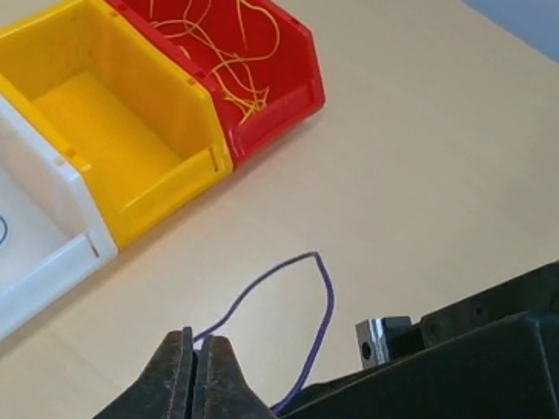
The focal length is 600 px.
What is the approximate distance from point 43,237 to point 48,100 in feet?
0.444

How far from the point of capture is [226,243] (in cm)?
48.3

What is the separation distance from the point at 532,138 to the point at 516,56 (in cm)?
12.1

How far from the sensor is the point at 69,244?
1.300 ft

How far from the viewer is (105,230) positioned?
1.339 feet

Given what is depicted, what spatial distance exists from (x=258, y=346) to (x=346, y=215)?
5.88 inches

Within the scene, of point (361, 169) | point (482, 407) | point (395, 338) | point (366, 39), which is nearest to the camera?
point (482, 407)

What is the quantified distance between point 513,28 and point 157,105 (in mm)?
470

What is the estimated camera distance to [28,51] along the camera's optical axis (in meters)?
0.463

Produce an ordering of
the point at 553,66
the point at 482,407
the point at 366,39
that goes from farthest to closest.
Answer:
1. the point at 553,66
2. the point at 366,39
3. the point at 482,407

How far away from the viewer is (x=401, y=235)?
1.756ft

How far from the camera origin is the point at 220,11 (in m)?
0.560

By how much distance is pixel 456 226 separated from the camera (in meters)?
0.557

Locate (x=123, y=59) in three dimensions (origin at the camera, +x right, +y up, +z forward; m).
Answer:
(-0.127, 0.121, 0.492)

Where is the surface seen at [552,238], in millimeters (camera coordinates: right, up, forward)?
(250, -29, 579)

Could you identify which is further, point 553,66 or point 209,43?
point 553,66

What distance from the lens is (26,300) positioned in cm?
37.5

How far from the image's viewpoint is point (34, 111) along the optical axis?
40.8cm

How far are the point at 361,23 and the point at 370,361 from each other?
0.546 metres

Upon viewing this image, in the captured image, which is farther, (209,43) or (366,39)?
(366,39)

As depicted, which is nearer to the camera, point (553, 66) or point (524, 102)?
point (524, 102)

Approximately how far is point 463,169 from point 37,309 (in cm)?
41.1

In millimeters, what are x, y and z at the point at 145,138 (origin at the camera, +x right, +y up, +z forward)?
(-115, 59, 513)
